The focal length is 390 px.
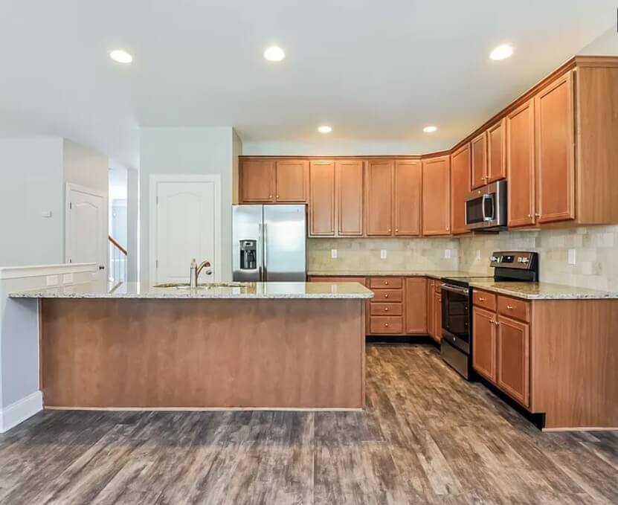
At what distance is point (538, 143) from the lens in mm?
2904

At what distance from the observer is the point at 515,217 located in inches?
128

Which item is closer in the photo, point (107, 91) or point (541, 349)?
point (541, 349)

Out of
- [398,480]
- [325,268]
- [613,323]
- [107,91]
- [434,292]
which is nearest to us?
[398,480]

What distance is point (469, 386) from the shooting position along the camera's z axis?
3361 mm

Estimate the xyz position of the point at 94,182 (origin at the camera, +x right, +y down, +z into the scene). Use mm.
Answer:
(-3199, -1041, 5832)

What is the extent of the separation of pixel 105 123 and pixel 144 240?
1.39 m

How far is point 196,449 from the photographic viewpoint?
227 cm

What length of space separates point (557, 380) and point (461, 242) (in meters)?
2.93

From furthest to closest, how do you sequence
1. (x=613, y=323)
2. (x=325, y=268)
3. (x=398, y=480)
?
(x=325, y=268)
(x=613, y=323)
(x=398, y=480)

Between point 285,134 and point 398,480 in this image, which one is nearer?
point 398,480

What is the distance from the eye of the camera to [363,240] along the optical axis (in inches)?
211

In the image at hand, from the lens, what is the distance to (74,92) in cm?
357

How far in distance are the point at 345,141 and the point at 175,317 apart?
3359mm

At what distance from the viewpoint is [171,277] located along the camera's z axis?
4586 mm

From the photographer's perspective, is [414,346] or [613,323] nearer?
[613,323]

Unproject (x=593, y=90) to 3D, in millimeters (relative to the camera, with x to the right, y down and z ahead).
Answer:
(1819, -1035, 2502)

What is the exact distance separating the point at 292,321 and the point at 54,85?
2.93 m

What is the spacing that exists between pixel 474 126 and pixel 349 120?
1.55 meters

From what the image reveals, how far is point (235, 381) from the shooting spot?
2.82 metres

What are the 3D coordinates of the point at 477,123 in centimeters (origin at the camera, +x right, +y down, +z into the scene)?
(193, -148, 450)

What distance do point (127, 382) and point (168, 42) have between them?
2.41 metres

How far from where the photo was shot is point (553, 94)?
2703 mm
